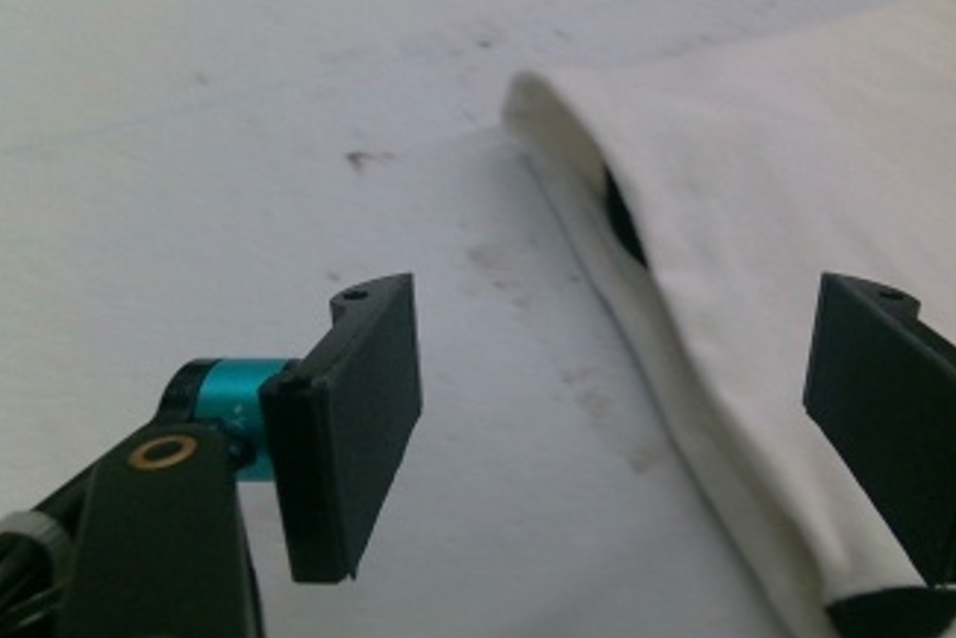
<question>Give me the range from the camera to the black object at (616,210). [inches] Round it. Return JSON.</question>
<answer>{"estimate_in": 8}</answer>
